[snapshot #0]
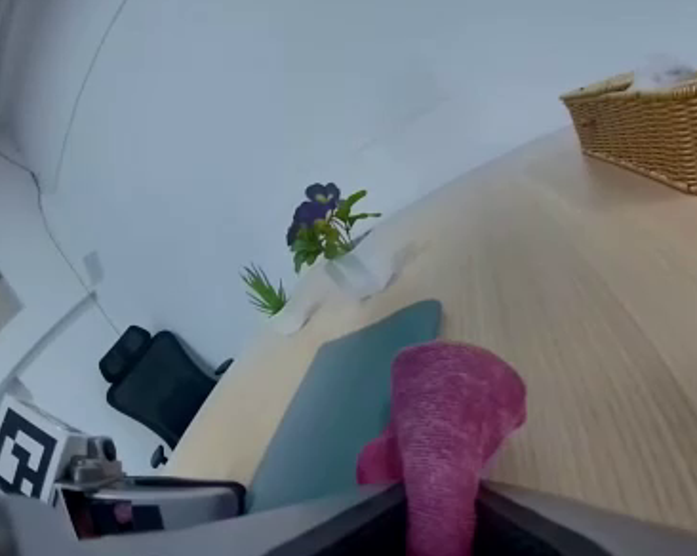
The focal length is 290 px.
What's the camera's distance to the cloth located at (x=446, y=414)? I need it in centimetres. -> The cloth located at (x=446, y=414) sits about 8.6 centimeters away.
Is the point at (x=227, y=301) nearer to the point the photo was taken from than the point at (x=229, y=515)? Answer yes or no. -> no
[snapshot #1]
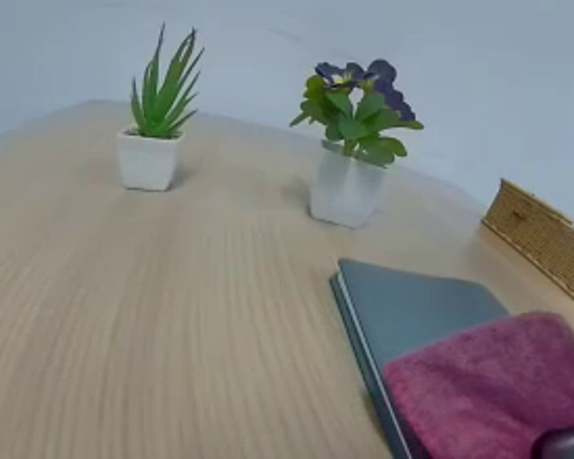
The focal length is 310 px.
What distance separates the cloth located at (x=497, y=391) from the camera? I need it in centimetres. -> Depth: 8.3 centimeters.
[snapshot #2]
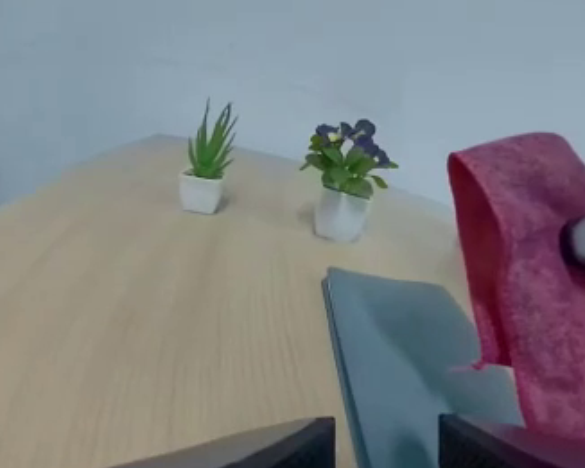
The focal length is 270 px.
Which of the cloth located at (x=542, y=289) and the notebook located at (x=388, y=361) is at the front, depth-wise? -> That would be the cloth.
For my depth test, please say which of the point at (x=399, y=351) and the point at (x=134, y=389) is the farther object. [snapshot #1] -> It's the point at (x=399, y=351).
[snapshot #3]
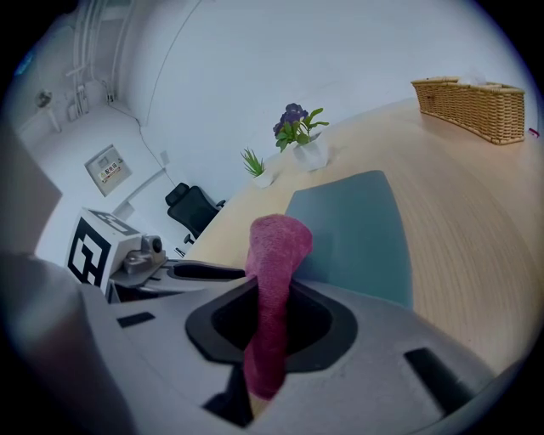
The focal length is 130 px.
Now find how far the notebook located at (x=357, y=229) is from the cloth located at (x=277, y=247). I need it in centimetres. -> My estimate is 8.4 centimeters.
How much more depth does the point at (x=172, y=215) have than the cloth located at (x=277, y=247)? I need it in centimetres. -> That's about 133.4 centimeters.
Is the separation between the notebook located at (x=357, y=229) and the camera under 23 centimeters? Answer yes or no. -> yes
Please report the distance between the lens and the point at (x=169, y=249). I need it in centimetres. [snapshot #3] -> The depth is 149.7 centimeters.
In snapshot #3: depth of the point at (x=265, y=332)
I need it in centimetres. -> It's roughly 7.7 centimeters from the lens.
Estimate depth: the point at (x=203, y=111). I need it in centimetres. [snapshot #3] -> Close to 85.4 centimeters.
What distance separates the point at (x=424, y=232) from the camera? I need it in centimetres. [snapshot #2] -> The depth is 51.0 centimeters.
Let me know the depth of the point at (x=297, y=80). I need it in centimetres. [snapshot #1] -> The depth is 83.6 centimeters.
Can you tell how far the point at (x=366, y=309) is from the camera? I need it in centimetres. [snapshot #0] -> 37.5 centimeters.
